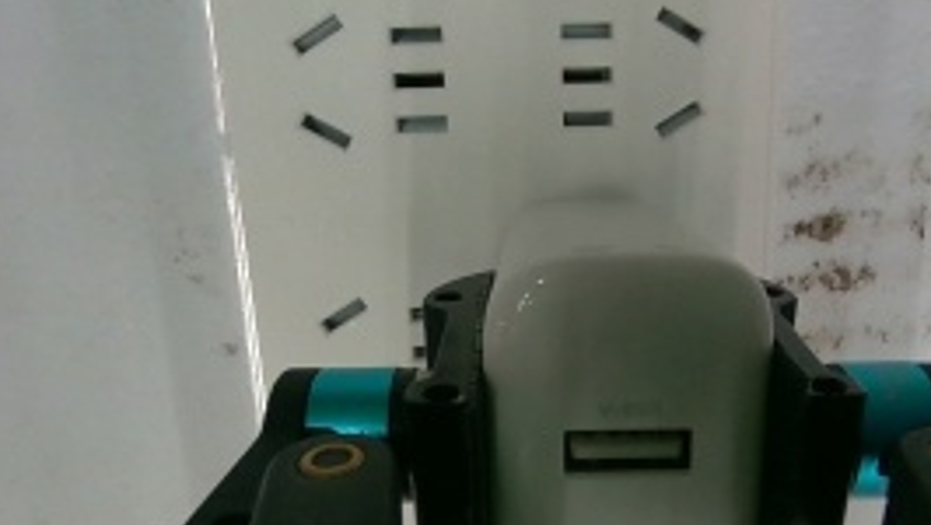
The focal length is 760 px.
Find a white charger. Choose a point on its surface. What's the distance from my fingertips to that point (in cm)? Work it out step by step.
Where the fingertips would meet: at (587, 382), depth: about 11.2 cm
White charger: at (628, 316), depth: about 7.6 cm
Ahead = object depth - fingertip depth = 7.6 - 11.2 = -3.6 cm
Right of the fingertips: about 0.1 cm
Down from the fingertips: about -0.9 cm
Total distance = sqrt(ahead^2 + right^2 + down^2) = sqrt((-3.6)^2 + 0.1^2 + (-0.9)^2) = 3.7 cm
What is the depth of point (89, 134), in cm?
13.7
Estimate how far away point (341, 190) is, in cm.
11.6
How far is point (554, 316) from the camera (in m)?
0.076
